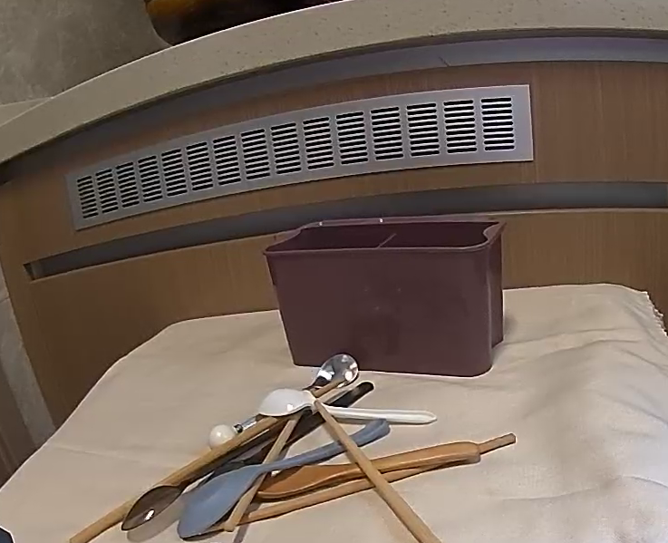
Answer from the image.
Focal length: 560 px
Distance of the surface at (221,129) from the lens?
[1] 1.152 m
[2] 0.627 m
2

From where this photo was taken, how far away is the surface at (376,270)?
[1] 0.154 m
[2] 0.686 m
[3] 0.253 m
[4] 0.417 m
4

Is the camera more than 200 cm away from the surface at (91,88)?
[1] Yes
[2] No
2

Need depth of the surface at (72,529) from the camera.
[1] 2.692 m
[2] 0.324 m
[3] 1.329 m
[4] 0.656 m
2

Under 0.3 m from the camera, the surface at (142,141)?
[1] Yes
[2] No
2

